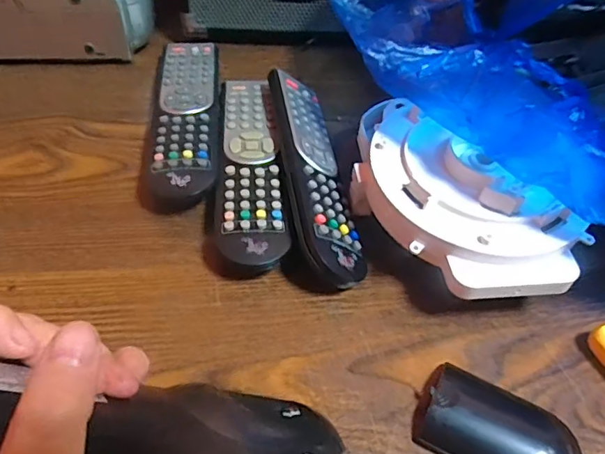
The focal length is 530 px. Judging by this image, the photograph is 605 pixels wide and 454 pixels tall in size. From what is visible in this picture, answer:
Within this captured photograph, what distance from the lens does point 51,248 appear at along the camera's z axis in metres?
0.340

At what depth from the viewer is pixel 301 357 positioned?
0.985 feet

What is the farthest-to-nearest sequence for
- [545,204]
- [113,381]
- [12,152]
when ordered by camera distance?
1. [12,152]
2. [545,204]
3. [113,381]

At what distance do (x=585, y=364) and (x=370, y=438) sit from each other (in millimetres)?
137

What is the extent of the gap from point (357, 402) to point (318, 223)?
0.346ft

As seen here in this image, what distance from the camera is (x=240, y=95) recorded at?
425 mm

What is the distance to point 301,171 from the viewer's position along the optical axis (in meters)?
0.347

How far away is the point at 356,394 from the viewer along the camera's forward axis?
288 mm

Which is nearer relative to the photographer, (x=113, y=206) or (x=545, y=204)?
(x=545, y=204)

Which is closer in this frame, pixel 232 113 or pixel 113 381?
pixel 113 381

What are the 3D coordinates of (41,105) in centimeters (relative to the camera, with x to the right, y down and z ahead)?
(-21.2, -9.9, 42.8)

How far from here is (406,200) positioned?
1.015 feet

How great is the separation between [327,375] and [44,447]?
0.611 ft

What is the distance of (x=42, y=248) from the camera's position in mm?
339

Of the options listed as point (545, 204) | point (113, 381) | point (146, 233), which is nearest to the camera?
point (113, 381)

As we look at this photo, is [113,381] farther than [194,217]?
No

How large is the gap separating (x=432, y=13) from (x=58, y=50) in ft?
1.056

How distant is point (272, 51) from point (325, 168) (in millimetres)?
194

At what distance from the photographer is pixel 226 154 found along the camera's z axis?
1.222 feet

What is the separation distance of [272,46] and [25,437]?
1.458 feet

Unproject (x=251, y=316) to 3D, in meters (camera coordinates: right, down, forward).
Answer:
(-0.031, 0.054, 0.315)

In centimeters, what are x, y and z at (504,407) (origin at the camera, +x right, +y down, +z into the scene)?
(10.7, 9.6, 27.9)

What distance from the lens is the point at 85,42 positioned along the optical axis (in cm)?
45.2
